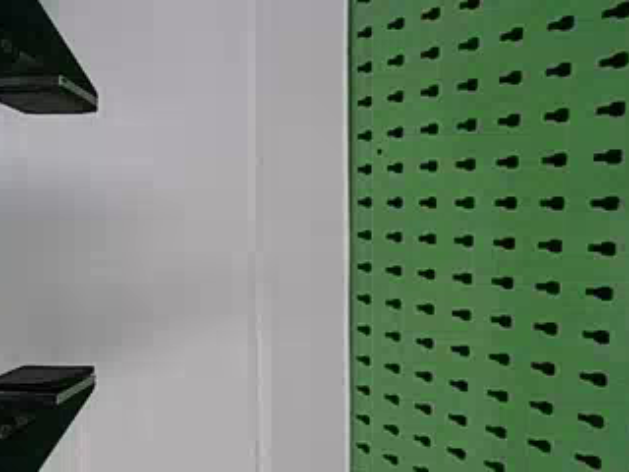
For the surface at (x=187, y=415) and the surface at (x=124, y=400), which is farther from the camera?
surface at (x=187, y=415)
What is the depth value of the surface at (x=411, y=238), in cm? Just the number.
60.8
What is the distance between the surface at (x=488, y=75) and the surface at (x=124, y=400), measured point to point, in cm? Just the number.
55.0
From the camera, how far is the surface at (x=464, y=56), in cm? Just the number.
55.6
